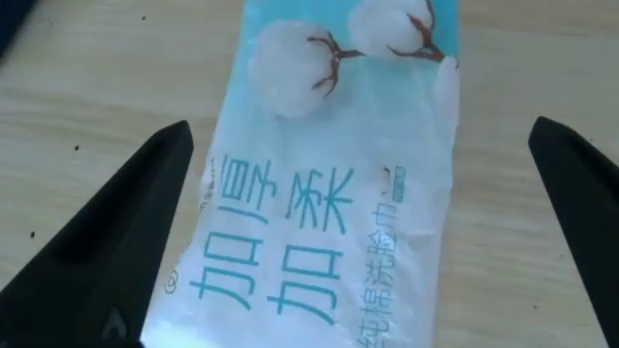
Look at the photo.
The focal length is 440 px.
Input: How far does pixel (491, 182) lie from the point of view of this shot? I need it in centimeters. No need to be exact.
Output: 23 centimetres.
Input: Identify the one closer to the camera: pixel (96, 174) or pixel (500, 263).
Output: Pixel (500, 263).
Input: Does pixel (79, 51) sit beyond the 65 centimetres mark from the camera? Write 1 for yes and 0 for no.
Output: 0
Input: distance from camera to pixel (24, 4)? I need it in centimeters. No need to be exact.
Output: 33 centimetres.
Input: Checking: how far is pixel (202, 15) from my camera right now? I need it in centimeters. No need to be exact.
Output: 30 centimetres.
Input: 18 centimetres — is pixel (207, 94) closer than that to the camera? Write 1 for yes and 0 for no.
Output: 0
